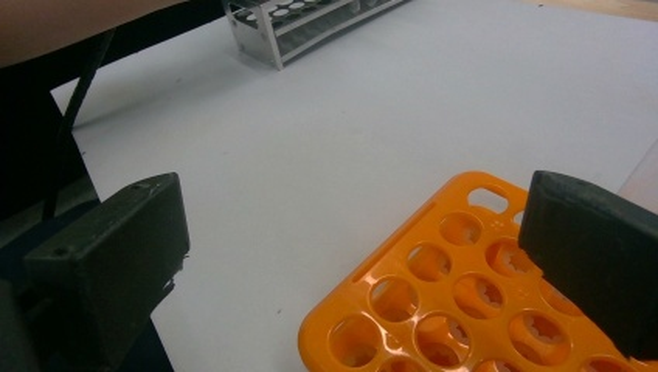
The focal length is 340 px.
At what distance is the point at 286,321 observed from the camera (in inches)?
7.20

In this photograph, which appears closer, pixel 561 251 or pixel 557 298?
pixel 561 251

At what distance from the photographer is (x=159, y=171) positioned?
295 millimetres

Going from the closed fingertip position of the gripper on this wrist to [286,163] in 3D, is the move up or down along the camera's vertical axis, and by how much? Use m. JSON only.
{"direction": "up", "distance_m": 0.027}

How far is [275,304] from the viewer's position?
191mm

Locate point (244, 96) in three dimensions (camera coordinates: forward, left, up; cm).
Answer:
(35.9, 8.9, 9.6)

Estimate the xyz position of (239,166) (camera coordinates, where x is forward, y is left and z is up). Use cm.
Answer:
(28.1, 7.3, 1.7)

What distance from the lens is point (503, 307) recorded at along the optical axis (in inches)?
4.84

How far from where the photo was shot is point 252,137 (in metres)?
0.307

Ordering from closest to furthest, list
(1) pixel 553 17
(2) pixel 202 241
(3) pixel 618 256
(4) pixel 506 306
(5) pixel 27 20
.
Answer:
(3) pixel 618 256 < (4) pixel 506 306 < (2) pixel 202 241 < (5) pixel 27 20 < (1) pixel 553 17

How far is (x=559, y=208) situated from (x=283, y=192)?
19.7cm

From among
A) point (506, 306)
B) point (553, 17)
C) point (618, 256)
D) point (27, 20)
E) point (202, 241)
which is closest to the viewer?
point (618, 256)

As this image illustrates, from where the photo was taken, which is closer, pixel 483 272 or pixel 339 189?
pixel 483 272

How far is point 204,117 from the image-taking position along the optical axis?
345mm

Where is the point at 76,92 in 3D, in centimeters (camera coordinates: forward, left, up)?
(36.3, 27.3, 10.3)

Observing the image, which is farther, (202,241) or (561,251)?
(202,241)

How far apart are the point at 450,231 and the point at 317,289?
0.272ft

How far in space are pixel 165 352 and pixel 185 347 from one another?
1.4 centimetres

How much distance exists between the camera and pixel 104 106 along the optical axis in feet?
1.308

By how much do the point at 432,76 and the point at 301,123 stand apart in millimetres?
135

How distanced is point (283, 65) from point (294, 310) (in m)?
0.295

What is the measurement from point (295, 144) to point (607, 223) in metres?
0.243

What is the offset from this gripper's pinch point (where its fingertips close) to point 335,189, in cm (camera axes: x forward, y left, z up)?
(13.2, 0.3, 0.6)

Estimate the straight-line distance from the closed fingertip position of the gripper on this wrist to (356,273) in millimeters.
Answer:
42

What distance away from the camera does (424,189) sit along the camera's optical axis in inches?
9.06

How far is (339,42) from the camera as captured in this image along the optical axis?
410 millimetres

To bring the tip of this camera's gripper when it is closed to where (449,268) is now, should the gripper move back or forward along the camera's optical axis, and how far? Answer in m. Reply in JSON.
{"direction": "forward", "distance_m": 0.026}
